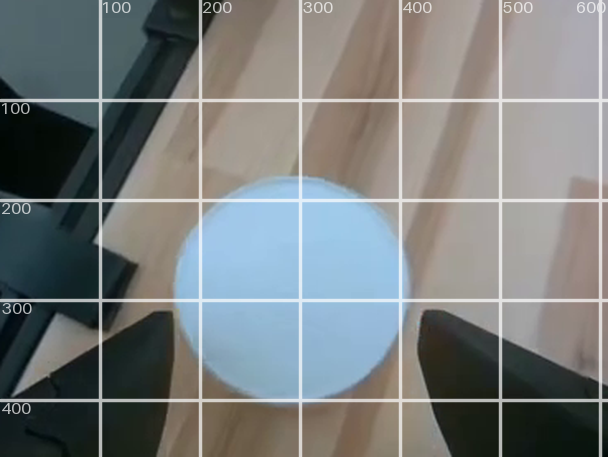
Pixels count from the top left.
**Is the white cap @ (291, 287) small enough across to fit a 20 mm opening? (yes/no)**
No

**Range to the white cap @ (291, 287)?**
106 mm

